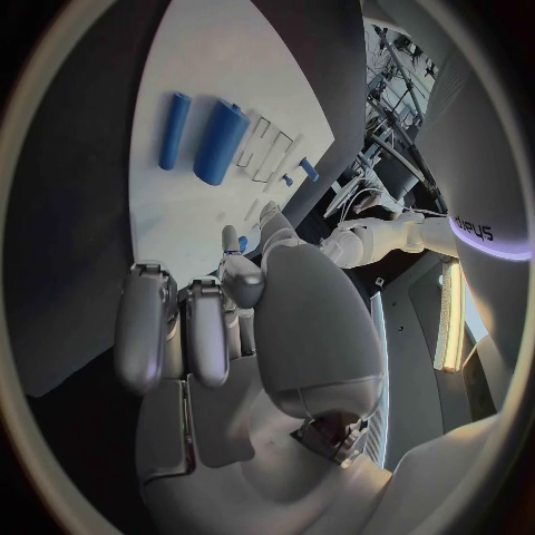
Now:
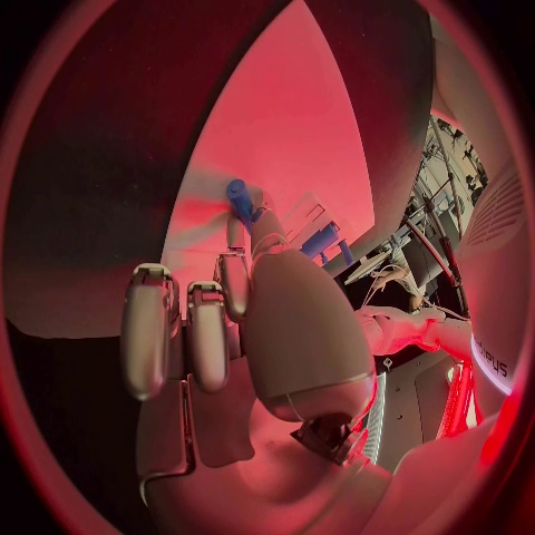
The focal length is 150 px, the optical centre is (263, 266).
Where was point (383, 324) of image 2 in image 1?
[362, 235]
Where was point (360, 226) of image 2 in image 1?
[321, 145]
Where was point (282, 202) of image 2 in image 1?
hidden
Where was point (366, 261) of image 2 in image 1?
[340, 189]
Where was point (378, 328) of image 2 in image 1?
[356, 238]
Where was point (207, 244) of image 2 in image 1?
[168, 190]
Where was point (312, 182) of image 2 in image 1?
[252, 99]
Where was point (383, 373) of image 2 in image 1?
[378, 293]
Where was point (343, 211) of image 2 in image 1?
[295, 126]
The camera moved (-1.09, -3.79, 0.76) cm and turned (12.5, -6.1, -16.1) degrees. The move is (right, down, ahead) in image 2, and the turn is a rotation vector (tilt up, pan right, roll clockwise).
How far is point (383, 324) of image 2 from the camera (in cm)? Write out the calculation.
Same point in image 1: (362, 235)
Lens distortion: too large to triangulate
Depth ≈ 31.4 cm
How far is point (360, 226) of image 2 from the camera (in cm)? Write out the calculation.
Same point in image 1: (321, 145)
Lens distortion: too large to triangulate
Depth ≈ 27.9 cm
